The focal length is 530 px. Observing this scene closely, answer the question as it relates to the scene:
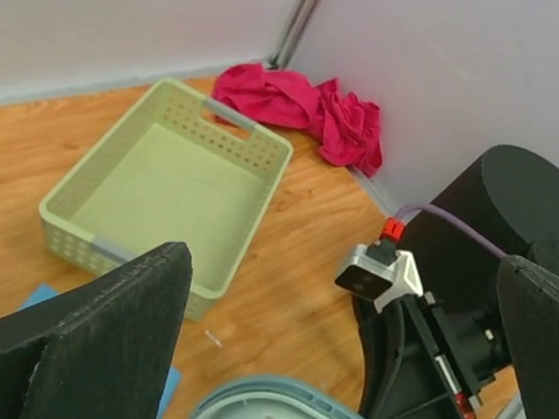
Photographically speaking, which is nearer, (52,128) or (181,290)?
(181,290)

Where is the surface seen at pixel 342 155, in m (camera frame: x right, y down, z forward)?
(0.109, -0.093, 0.909)

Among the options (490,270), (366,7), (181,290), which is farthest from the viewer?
(366,7)

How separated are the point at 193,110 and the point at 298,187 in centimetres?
19.9

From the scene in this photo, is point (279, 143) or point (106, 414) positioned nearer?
point (106, 414)

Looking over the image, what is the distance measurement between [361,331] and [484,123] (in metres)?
0.498

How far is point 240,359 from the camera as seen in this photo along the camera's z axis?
63.5cm

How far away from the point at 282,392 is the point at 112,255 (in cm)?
28.9

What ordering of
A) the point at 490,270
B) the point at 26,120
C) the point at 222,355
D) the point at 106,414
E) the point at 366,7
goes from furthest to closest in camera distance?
1. the point at 366,7
2. the point at 26,120
3. the point at 222,355
4. the point at 490,270
5. the point at 106,414

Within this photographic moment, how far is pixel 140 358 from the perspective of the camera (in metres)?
0.122

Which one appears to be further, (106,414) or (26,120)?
(26,120)

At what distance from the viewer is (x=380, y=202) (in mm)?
934

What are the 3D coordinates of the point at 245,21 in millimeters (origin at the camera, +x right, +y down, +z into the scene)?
(-58, -327, 925)

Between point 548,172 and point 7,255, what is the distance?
63.9cm

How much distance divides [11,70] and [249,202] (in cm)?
35.5

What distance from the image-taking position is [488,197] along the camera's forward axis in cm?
55.2

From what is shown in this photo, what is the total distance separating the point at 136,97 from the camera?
0.836 metres

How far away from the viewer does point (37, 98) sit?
763mm

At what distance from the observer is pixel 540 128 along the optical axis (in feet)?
2.399

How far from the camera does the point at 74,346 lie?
0.093 m

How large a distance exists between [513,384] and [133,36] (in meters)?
0.765

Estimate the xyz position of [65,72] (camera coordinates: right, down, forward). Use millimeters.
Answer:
(-300, -194, 785)

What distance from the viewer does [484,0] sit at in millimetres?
734
